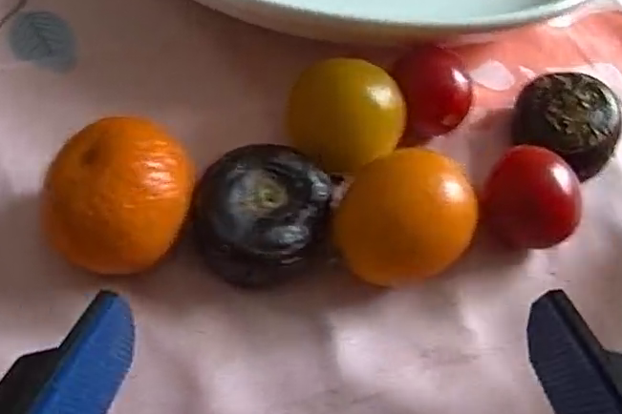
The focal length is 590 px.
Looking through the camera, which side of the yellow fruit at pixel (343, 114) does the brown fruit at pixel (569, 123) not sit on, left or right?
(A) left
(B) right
(A)
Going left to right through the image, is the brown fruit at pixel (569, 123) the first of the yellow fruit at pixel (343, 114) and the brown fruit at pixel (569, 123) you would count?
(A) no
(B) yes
(A)
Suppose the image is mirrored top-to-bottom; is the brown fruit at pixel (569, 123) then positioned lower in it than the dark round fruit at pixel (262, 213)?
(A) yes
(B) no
(A)
